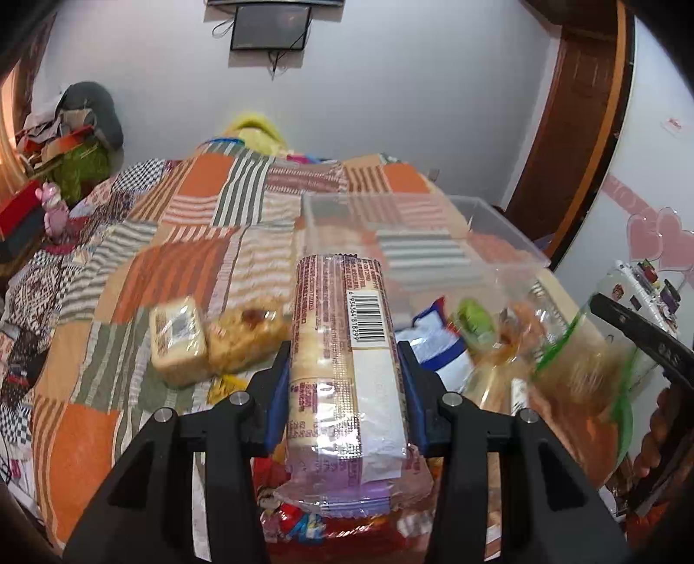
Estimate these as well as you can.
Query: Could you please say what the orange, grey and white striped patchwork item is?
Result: It is a patchwork-style cloth covering what looks like a bed.
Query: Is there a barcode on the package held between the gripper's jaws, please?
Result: Yes, there is.
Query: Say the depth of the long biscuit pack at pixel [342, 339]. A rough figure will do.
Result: roughly 10 cm
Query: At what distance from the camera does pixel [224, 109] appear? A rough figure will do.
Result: roughly 116 cm
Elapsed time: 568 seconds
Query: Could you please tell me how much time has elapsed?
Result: 568 seconds
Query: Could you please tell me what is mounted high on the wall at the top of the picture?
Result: A dark flat screen
